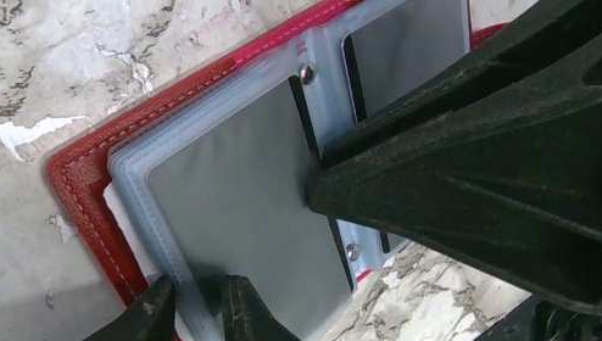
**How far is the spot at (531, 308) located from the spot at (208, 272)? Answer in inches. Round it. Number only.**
10

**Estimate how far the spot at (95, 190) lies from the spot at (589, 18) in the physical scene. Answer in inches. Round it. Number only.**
5

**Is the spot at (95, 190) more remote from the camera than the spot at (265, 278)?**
no

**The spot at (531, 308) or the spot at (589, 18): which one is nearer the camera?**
spot at (589, 18)

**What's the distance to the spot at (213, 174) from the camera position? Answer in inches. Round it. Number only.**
6

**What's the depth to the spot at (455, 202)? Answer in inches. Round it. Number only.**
6

